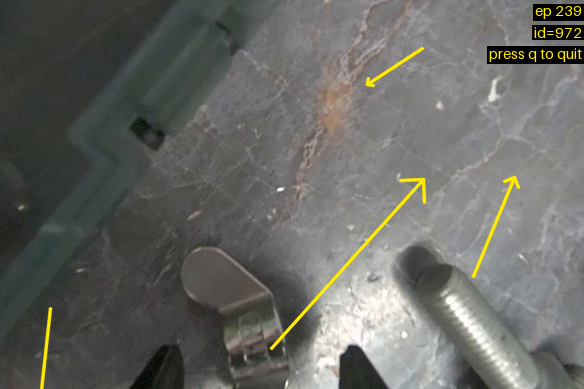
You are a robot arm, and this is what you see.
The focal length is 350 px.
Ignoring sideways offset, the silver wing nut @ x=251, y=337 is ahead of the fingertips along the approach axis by 10 millimeters.
